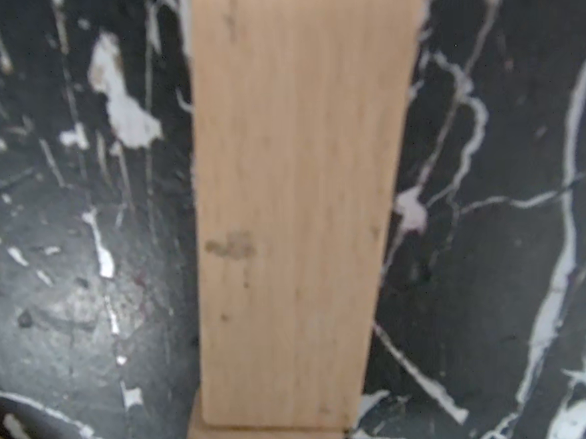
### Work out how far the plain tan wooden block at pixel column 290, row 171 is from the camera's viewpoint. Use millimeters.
Its depth is about 55mm.

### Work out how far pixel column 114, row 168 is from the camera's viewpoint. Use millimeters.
Its depth is about 68mm.

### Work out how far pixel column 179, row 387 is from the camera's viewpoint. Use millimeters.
Its depth is about 82mm.

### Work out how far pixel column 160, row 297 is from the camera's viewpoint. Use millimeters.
Its depth is about 76mm.

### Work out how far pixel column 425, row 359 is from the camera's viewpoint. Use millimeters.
Its depth is about 82mm.

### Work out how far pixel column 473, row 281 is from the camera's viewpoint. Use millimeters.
Its depth is about 77mm.

